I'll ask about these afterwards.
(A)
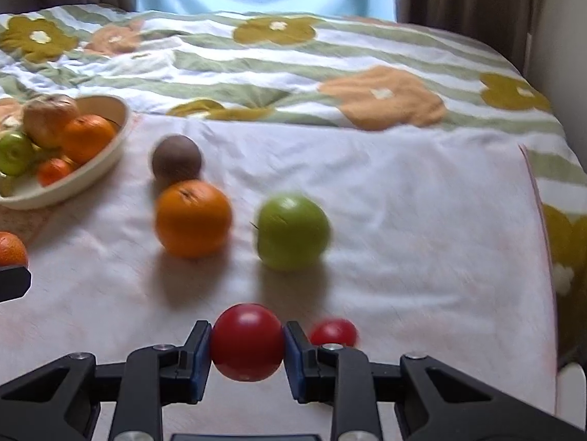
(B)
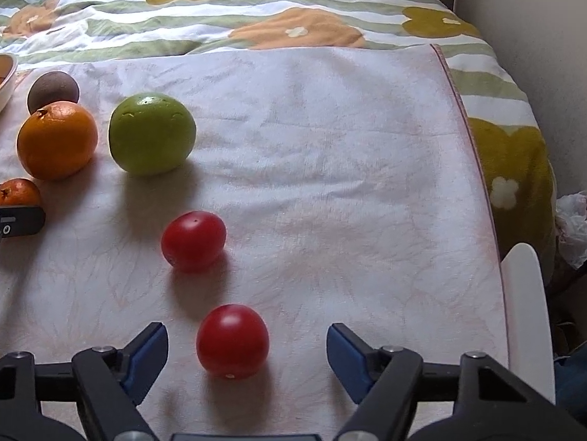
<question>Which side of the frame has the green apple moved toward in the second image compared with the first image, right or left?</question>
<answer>left</answer>
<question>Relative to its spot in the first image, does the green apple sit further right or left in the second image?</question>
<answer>left</answer>
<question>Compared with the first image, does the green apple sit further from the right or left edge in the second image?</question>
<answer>right</answer>
